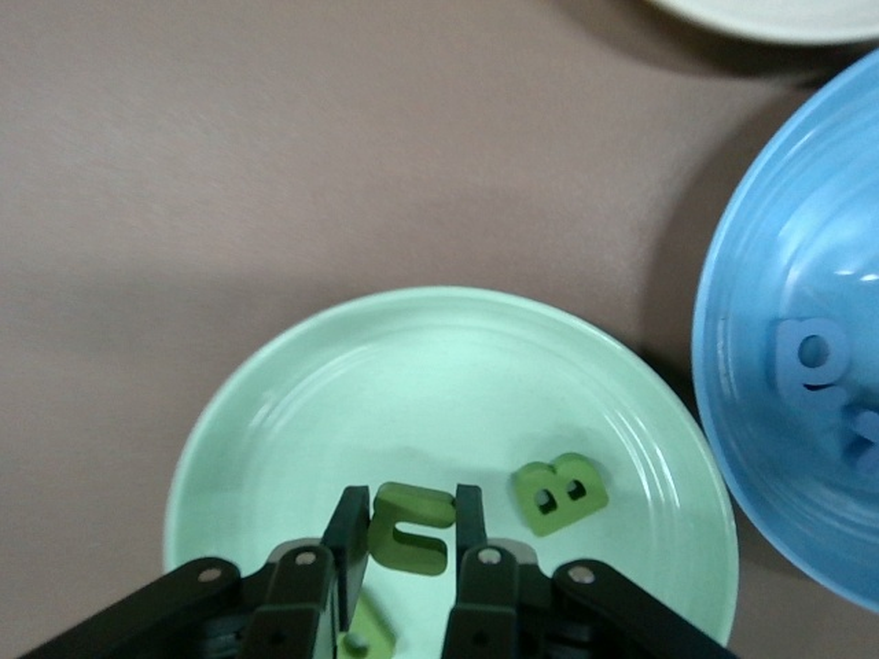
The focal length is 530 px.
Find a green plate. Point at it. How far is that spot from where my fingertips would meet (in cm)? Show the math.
Where the fingertips would meet: pixel (410, 536), depth ≈ 16.4 cm
Green plate: pixel (429, 387), depth ≈ 19.7 cm
Forward = object depth − fingertip depth = 19.7 − 16.4 = 3.3 cm
Right of the fingertips ≈ 0.5 cm
Down from the fingertips ≈ -4.3 cm
Straight-line distance = √(forward² + right² + down²) = √(3.3² + 0.5² + (-4.3)²) = 5.4 cm
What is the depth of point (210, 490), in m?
0.194
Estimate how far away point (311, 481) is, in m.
0.205
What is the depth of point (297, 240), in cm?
20.1
